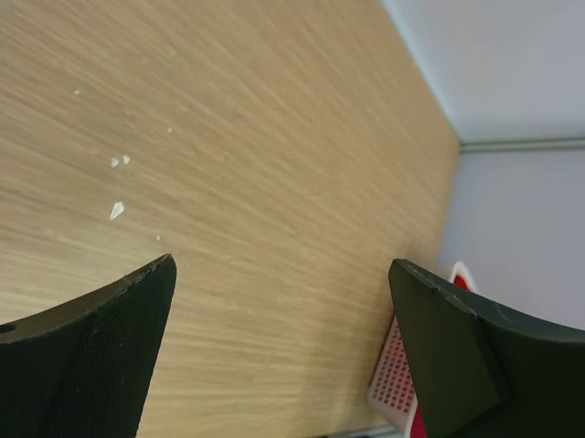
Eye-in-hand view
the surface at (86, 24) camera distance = 0.280 meters
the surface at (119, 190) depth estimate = 0.309 meters
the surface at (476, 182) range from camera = 0.934 meters
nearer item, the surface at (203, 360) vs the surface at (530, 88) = the surface at (203, 360)
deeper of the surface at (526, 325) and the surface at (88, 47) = the surface at (88, 47)
